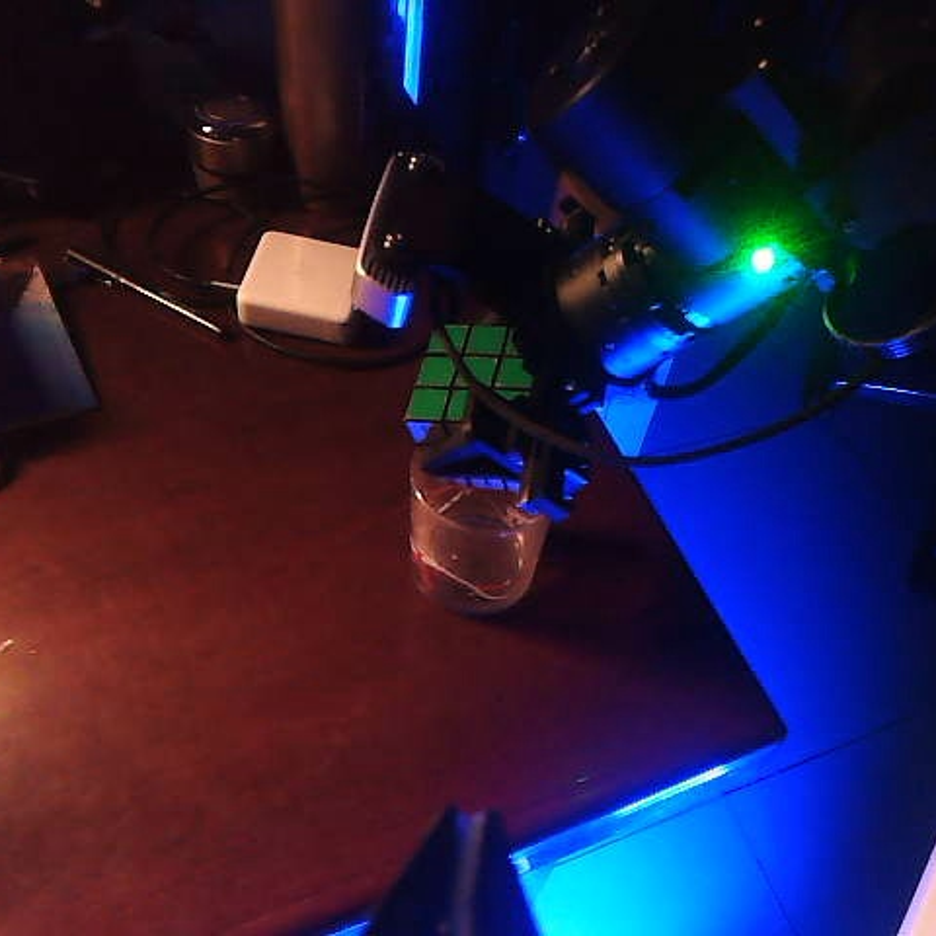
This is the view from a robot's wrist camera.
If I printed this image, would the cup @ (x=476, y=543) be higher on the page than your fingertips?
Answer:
Yes.
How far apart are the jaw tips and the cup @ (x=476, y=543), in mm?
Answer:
I estimate 366 millimeters.
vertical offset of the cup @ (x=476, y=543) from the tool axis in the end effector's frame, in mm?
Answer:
It's 177 millimeters down in the gripper's frame.
